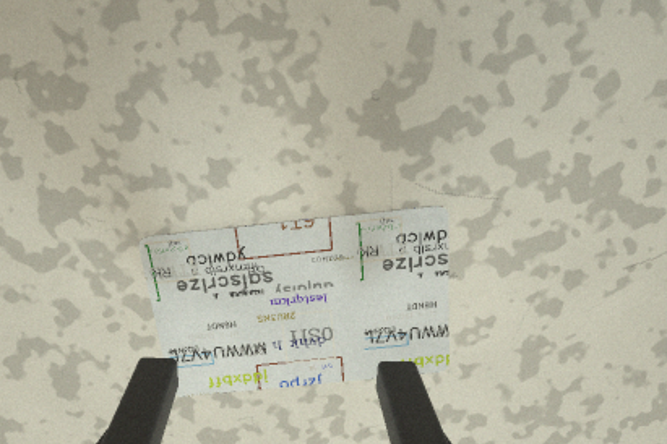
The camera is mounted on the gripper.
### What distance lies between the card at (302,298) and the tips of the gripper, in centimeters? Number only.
3.3

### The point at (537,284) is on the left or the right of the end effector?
right

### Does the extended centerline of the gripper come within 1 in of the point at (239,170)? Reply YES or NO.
NO

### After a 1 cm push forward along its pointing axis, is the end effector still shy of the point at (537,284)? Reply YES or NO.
YES

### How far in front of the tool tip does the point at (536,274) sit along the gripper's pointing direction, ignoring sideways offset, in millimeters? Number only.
33

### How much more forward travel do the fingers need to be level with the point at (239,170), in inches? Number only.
1.3

